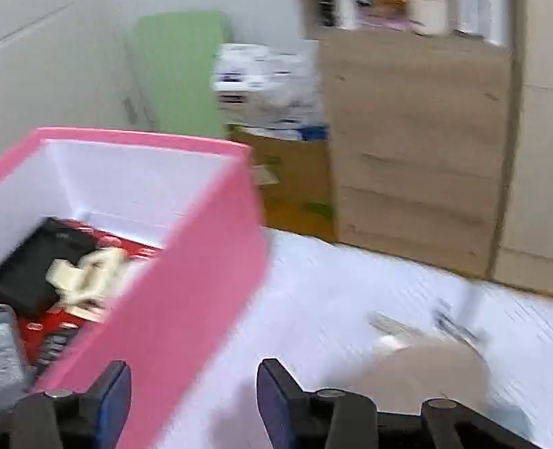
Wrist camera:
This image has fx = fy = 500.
what is distance of pixel (131,31) to the camera
(in mm)
Roughly 1719 mm.
I want to know how far pixel (282,225) is from pixel (32,242). (in mm)
Roughly 1196 mm.
How much more distant from the viewpoint is pixel (481,235) than pixel (32,242) in mm?
Roughly 853 mm.
